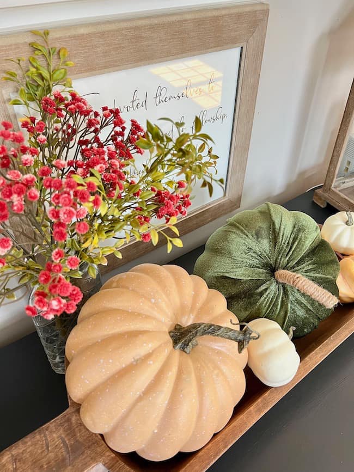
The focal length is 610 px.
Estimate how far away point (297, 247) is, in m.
0.827
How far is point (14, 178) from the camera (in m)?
0.544
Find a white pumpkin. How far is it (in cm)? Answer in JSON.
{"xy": [272, 354], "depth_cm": 72.4}
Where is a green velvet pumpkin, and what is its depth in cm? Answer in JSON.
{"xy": [260, 260], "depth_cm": 81.1}
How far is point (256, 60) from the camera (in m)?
0.843
